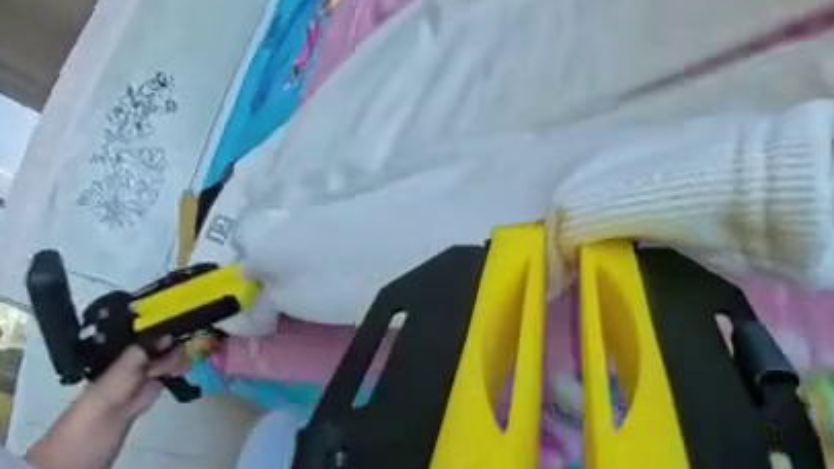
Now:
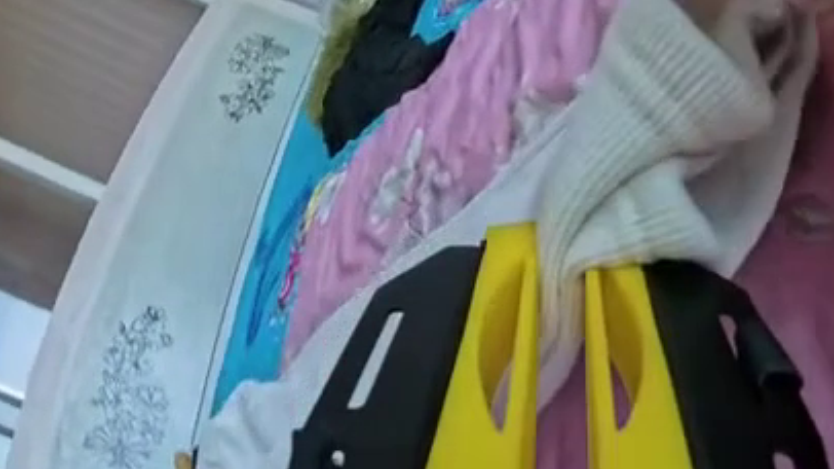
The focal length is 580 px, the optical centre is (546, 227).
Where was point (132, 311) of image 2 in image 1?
[141, 76]
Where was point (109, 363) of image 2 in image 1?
[113, 123]
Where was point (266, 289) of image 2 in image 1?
[276, 64]
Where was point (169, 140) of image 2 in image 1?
out of view
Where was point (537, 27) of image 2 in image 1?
out of view
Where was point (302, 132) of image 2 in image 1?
out of view
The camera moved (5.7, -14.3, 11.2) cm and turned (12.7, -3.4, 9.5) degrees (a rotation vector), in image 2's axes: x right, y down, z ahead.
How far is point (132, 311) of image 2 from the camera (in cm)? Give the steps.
Same point in image 1: (141, 76)
Lens distortion: too large to triangulate
Estimated depth ≈ 130.6 cm
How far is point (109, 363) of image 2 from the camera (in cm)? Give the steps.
Same point in image 1: (113, 123)
Lens distortion: too large to triangulate
Estimated depth ≈ 122.0 cm
